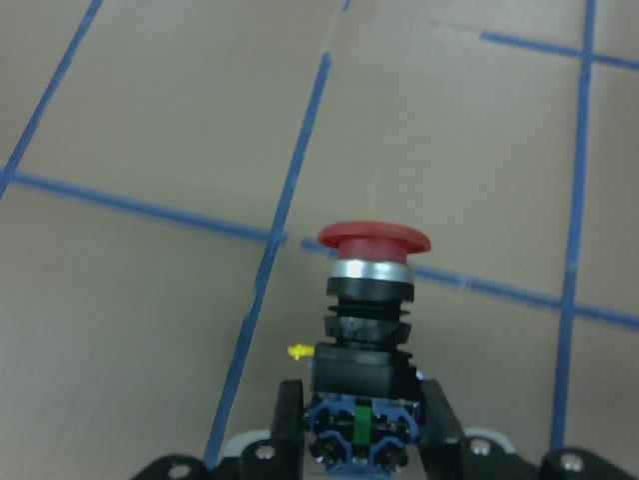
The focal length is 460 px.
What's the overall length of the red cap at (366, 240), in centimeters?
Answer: Roughly 3.6 centimeters
